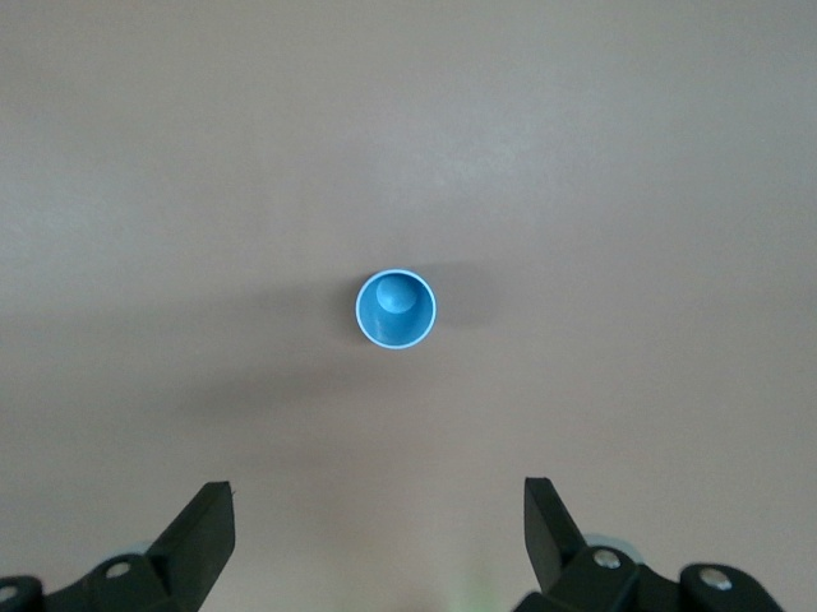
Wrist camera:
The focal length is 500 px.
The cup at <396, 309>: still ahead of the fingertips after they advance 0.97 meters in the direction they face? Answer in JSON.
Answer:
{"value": false}
